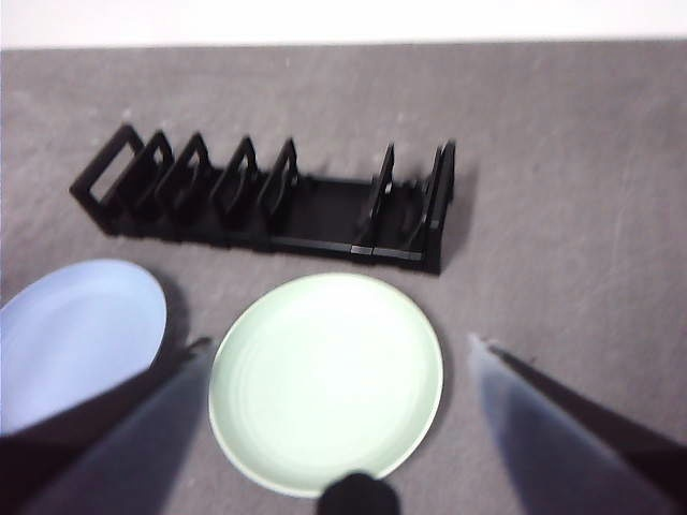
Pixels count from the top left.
Horizontally, the green plate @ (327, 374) is offset from the gripper to the left.
Moving straight along its axis, the tool tip reaches the level of the green plate after 25.0 centimeters.
